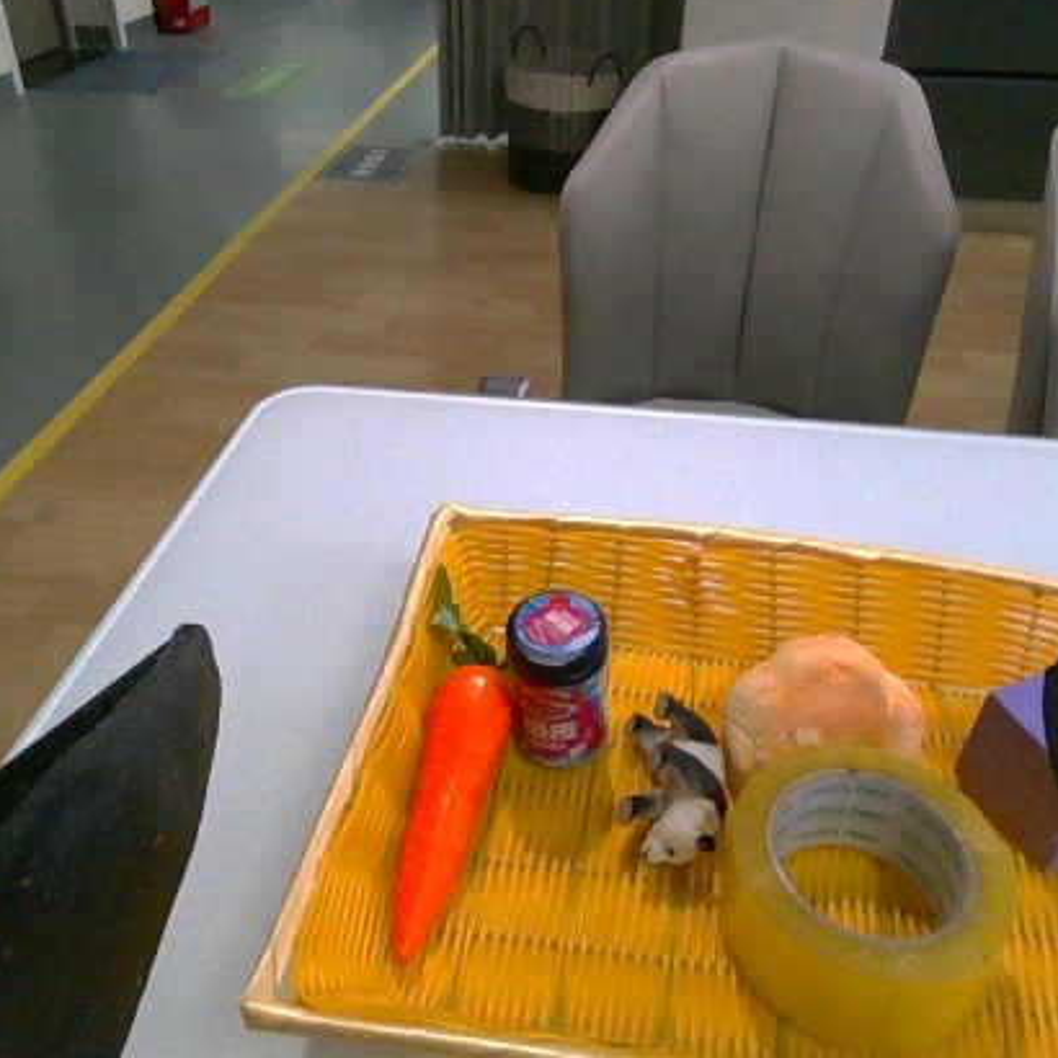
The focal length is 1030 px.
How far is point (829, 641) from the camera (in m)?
0.497
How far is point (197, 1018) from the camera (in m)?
0.407
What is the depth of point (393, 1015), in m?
0.350
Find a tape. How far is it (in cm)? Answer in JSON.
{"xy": [858, 992], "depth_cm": 36.3}
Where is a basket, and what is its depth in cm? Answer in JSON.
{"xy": [571, 948], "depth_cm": 41.8}
